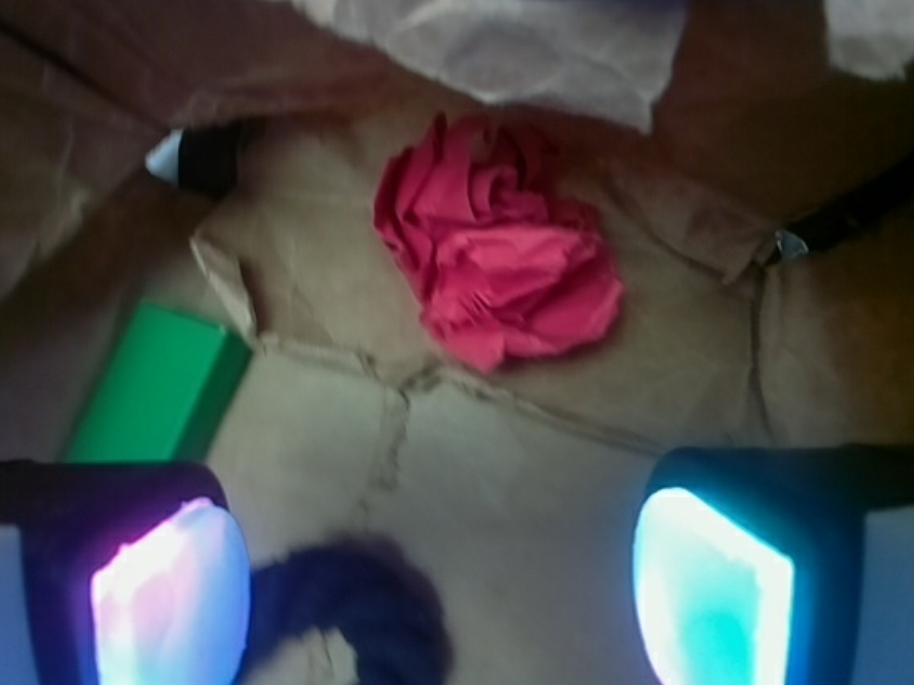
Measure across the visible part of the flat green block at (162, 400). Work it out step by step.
Physical span: about 3.3 cm
Endpoints: (103, 373), (217, 426)
Span in the image = sqrt((217 - 103)^2 + (426 - 373)^2) = 126 px
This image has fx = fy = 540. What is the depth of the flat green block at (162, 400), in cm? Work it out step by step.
Distance from the camera = focal length * physical span / span in the image = 540 * 3.3 / 126 = 14.1 cm
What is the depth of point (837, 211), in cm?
10.3
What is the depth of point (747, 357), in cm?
13.1
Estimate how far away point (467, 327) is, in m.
0.118
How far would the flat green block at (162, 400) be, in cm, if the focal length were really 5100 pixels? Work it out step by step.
Distance from the camera = focal length * physical span / span in the image = 5100 * 3.3 / 126 = 133.6 cm
